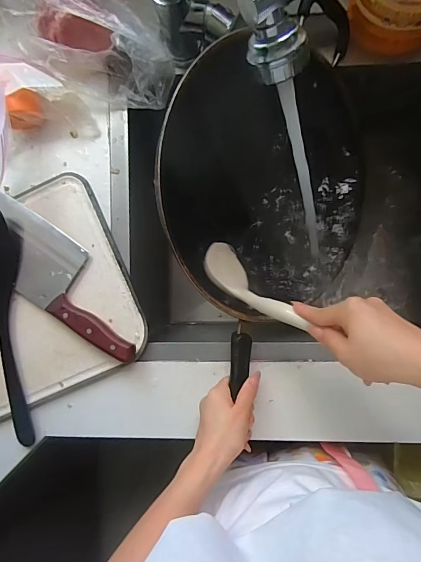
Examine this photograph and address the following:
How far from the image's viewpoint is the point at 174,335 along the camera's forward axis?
2.221ft

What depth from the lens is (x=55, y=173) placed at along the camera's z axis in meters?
0.52

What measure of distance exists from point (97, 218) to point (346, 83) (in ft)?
1.22

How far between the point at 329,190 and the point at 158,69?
0.28 metres

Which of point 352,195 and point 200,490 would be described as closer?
point 200,490

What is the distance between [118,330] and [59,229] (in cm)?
15.4

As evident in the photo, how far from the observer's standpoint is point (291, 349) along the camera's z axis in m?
0.46

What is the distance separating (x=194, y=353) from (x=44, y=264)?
0.750 feet

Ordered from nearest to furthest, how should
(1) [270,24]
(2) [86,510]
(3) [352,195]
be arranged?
(1) [270,24], (3) [352,195], (2) [86,510]

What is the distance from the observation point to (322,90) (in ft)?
1.62

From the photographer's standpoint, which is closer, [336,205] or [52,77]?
[52,77]

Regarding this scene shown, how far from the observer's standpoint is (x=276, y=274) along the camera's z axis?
55.1cm

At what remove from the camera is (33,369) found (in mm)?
502

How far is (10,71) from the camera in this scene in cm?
46.5

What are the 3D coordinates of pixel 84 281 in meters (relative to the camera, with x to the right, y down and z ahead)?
(-0.166, 0.001, 0.501)

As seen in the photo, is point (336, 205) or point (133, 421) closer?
point (133, 421)

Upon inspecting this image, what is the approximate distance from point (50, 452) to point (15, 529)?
0.14m

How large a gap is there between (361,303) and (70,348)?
1.237ft

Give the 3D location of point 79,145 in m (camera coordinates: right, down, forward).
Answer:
(-0.175, -0.180, 0.520)

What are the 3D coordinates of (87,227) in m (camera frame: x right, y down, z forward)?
(-0.161, -0.069, 0.503)

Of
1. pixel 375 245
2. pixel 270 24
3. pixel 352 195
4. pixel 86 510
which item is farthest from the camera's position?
pixel 86 510

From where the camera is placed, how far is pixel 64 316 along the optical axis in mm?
479

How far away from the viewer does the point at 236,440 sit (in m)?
0.40
